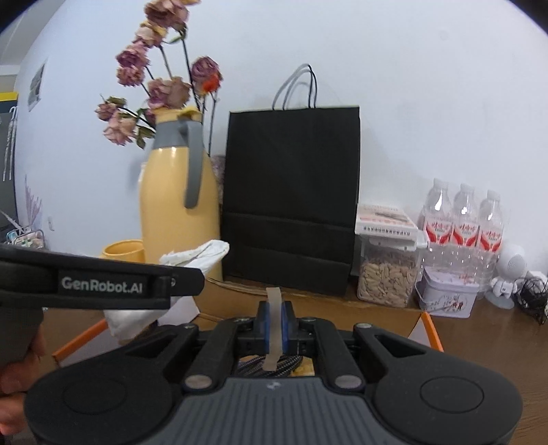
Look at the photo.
Q1. Looking at this photo, what's the depth of the nut jar at column 383, row 273?
A1. Approximately 39.2 centimetres.

Q2. Between the tin at column 445, row 294 and the nut jar at column 383, row 273, how far is it?
A2. Approximately 11.9 centimetres.

Q3. the depth at the tin at column 445, row 294?
A3. Approximately 35.0 centimetres.

Q4. Depth of the spot at column 348, row 48 from the viewer?
A4. Approximately 40.3 centimetres.

